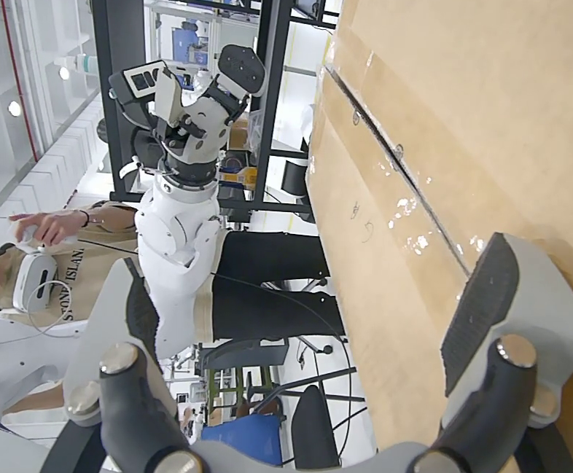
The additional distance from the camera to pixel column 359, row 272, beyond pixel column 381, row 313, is 2.9 cm.
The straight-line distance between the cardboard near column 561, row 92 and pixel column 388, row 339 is 13.0 cm.
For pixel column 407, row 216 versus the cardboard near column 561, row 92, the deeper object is pixel column 407, row 216.
